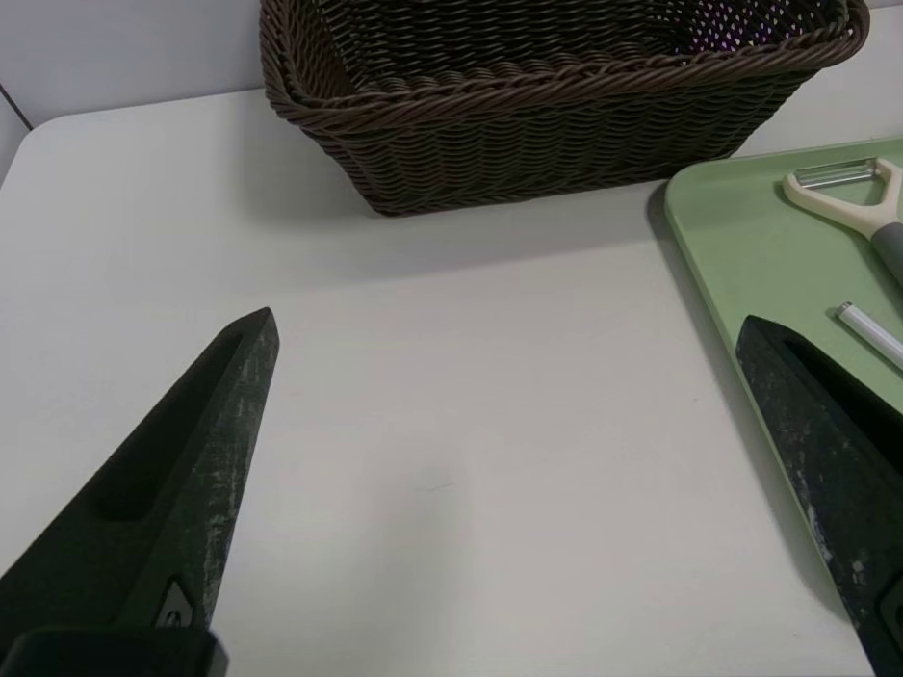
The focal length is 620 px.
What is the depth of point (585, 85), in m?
0.28
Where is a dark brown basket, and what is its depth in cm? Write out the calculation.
Position in the image: (555, 117)
Endpoints: (272, 108), (778, 108)
Apparent size = 778 - 272 = 506 px
Physical size ≈ 26.6 cm
Distance = focal length · physical size / apparent size = 620 · 26.6 / 506 = 32.6 cm
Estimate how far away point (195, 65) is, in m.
0.45
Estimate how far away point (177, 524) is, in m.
0.08
